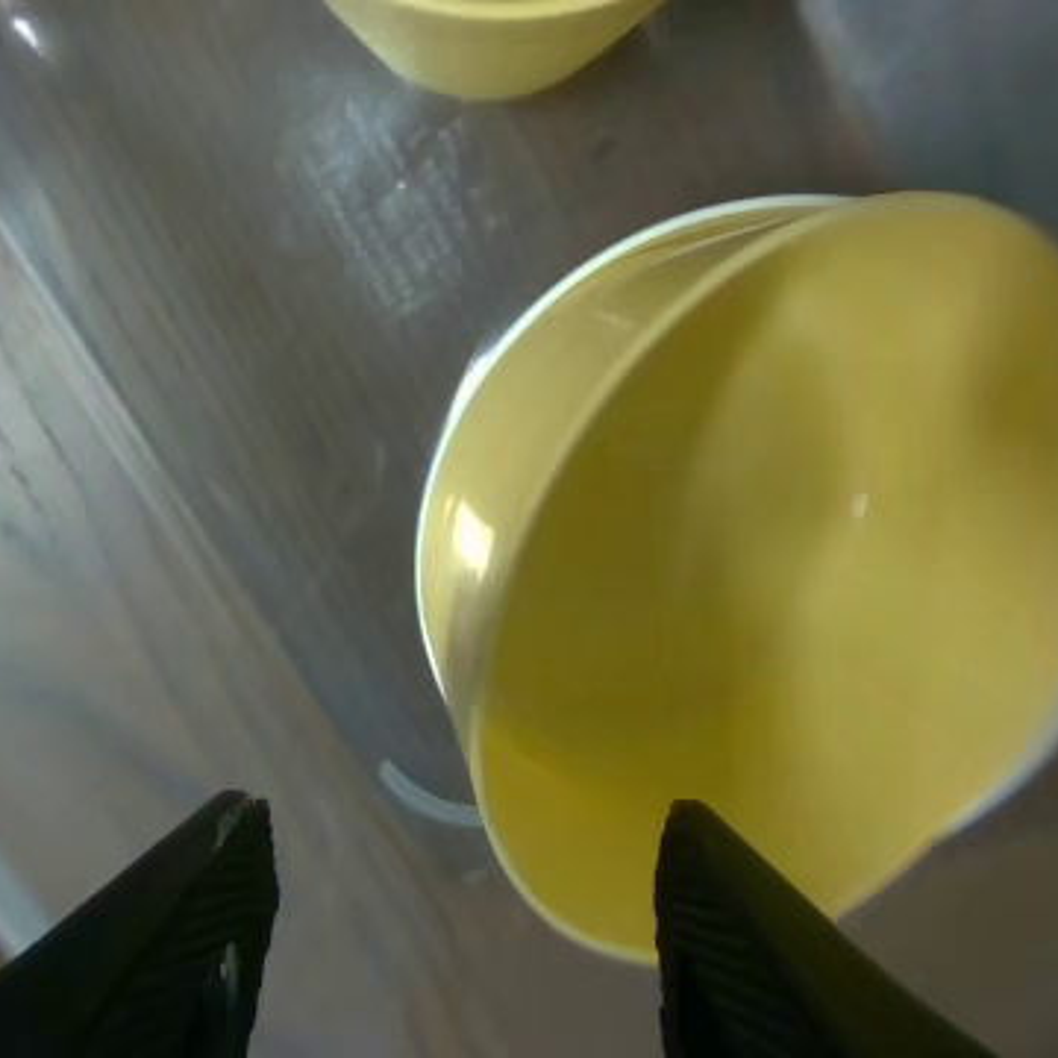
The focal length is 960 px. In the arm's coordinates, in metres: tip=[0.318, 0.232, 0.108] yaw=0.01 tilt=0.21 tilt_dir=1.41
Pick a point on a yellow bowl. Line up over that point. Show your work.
Yellow bowl: at (498, 54)
Where the gripper would land: (436, 568)
Gap right in the image: about 0.011 m
Gap up in the image: about 0.101 m
Image right, in the arm's axes = (cos(yaw), sin(yaw)) = (cos(0.01), sin(0.01)) = (1.000, 0.010)
Image up, in the arm's axes = (-sin(yaw), cos(yaw)) = (-0.010, 1.000)
Move = gap right * image right + gap up * image up = 0.011 * (1.000, 0.010) + 0.101 * (-0.010, 1.000) = (0.010, 0.101) m
New position = tip + move = (0.318, 0.232) + (0.010, 0.101) = (0.328, 0.333) m
Distance to move = sqrt(0.010^2 + 0.101^2) = 0.101 m
Lined up before the move (within 0.02 m)? 0.101 >= 0.02, so no
